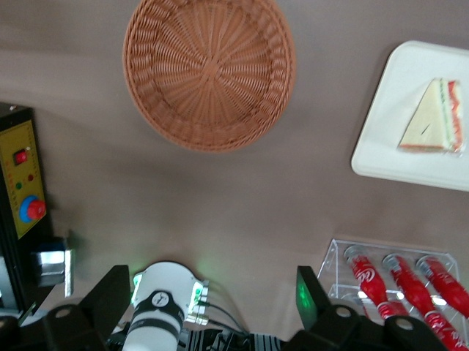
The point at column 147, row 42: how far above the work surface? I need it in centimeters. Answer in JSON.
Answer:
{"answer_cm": 2.7}
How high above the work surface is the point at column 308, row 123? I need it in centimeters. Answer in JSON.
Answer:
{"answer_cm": 0.0}
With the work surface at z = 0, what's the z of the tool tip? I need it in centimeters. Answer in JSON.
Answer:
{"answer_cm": 44.8}
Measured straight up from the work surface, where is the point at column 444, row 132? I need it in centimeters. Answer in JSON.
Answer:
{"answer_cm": 8.8}
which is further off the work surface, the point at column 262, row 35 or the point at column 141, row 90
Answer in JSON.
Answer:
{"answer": "point at column 141, row 90"}
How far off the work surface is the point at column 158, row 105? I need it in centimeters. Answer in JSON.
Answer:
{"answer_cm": 2.6}
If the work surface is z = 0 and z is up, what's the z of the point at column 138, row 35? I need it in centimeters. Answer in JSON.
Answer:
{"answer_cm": 4.6}
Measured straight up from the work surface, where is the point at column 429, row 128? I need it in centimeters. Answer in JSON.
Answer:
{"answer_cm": 5.7}
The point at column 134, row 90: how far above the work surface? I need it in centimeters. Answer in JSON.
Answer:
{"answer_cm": 5.4}
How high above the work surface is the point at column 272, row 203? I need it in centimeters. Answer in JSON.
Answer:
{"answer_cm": 0.0}
